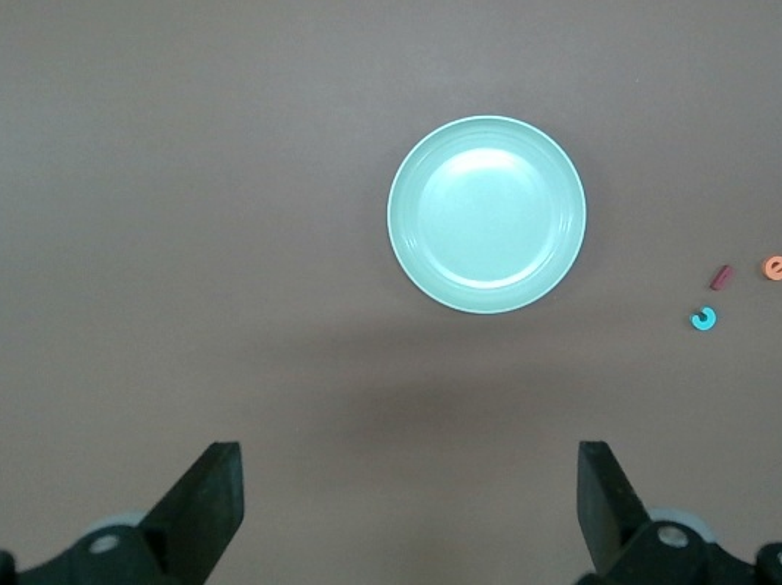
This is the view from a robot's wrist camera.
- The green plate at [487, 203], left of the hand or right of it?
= right
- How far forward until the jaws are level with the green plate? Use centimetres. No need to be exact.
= 43
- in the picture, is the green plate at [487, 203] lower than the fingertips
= no
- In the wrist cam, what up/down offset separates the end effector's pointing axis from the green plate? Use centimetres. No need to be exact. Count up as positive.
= +6
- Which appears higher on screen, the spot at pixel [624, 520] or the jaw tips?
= the jaw tips
